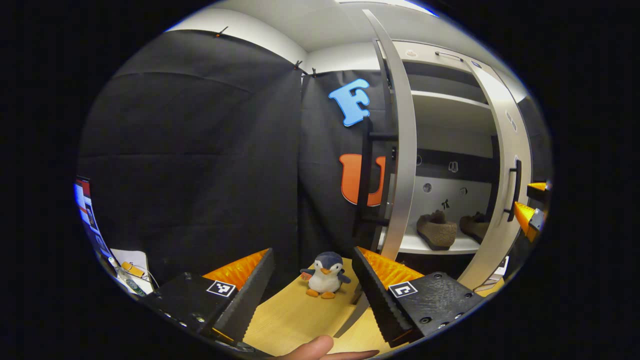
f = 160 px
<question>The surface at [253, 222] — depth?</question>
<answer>Close to 74.7 cm.</answer>
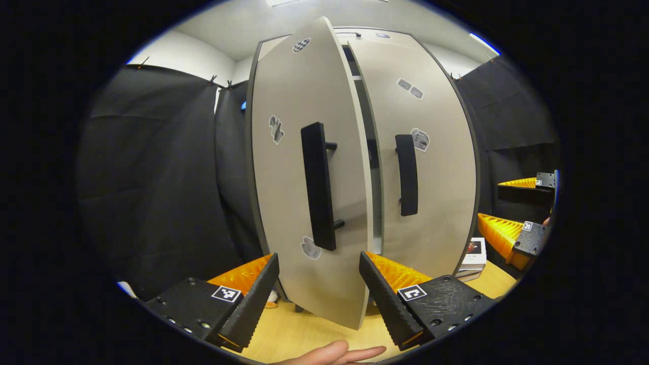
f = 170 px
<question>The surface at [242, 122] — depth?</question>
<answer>Close to 98.5 cm.</answer>
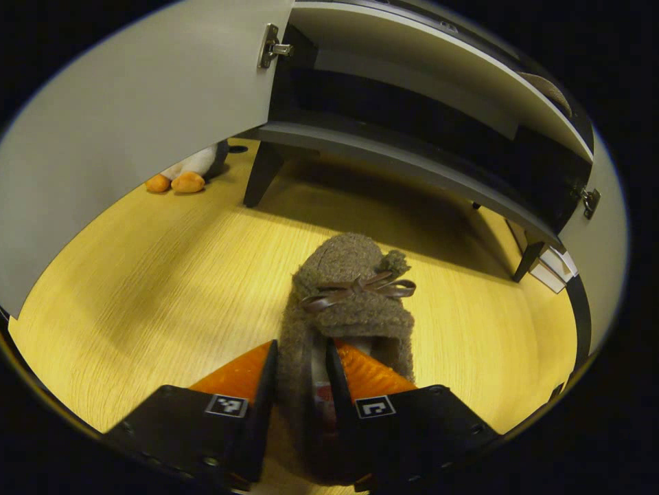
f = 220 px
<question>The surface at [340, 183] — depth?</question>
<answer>Close to 37.1 cm.</answer>
